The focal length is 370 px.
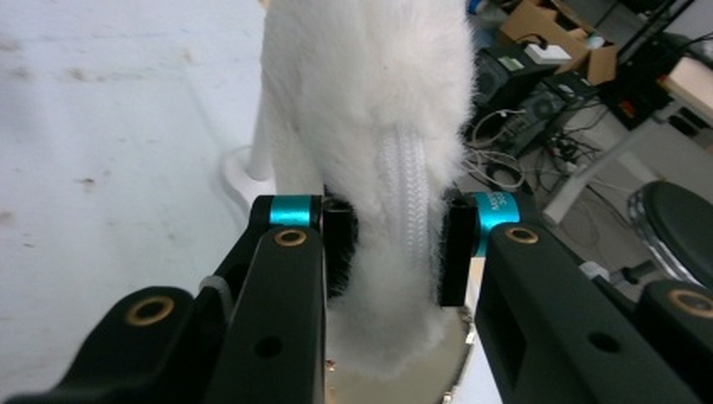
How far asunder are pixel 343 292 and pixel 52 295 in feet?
0.73

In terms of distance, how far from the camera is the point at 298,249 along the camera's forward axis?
0.07 meters

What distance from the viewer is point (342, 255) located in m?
0.09

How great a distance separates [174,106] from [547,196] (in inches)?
64.15

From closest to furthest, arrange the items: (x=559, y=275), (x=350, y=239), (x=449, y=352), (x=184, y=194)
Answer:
(x=559, y=275) → (x=350, y=239) → (x=449, y=352) → (x=184, y=194)

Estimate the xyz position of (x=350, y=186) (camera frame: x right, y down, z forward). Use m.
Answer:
(-0.001, -0.004, 0.094)

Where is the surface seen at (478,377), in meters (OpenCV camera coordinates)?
(0.095, 0.136, 0.281)

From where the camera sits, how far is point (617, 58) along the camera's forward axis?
2270 millimetres

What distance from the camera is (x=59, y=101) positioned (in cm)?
29.9

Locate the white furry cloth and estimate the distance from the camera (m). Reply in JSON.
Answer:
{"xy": [370, 101], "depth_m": 0.094}

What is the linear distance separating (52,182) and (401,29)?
28.4cm

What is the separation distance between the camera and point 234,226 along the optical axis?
28.7 cm

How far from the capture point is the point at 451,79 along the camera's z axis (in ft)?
0.33

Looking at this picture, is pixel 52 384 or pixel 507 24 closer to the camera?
pixel 52 384

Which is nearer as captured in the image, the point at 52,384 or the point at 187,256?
the point at 52,384

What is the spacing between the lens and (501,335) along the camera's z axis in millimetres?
71

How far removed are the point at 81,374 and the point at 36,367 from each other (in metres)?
0.22

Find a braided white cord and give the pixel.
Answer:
(409,194)

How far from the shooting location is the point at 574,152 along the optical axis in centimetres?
178.5
